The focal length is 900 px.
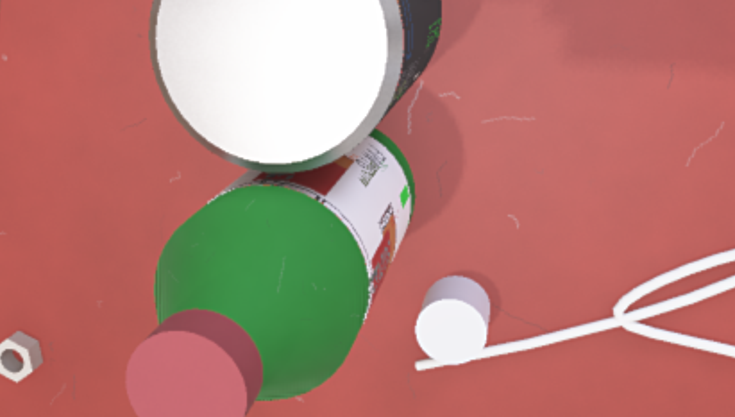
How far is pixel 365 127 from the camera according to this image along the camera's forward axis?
0.822 feet

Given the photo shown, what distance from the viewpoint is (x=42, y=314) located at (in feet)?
1.361

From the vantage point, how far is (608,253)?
35.9cm

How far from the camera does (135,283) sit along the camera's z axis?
1.316 ft

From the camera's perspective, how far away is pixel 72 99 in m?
0.381

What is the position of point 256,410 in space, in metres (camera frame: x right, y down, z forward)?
(-0.051, 0.092, 0.408)

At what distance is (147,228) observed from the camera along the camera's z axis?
0.392 metres

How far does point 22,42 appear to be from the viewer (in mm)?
378

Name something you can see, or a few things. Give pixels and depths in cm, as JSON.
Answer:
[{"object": "nut", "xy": [11, 362], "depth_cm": 42.1}, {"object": "cap", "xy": [453, 319], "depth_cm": 35.0}, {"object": "bottle", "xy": [267, 290], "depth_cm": 22.7}, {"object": "can", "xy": [292, 33], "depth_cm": 24.4}]

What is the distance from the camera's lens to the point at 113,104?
1.242ft
